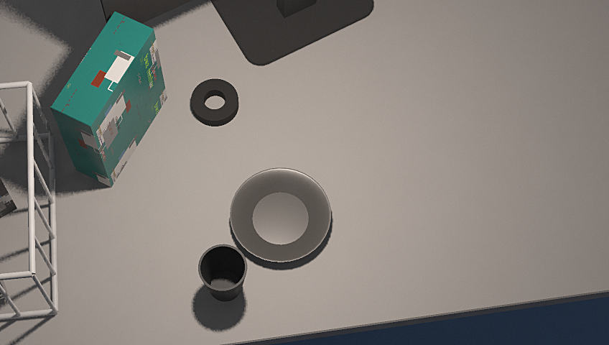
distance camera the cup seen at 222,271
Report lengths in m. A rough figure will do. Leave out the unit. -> 1.6
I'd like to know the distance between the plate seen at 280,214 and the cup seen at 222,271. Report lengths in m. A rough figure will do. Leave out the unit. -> 0.1
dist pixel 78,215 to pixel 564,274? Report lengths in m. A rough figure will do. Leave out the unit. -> 0.7
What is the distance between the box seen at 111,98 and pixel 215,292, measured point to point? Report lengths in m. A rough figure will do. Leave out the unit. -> 0.3
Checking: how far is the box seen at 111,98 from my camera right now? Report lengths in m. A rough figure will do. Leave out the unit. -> 1.5
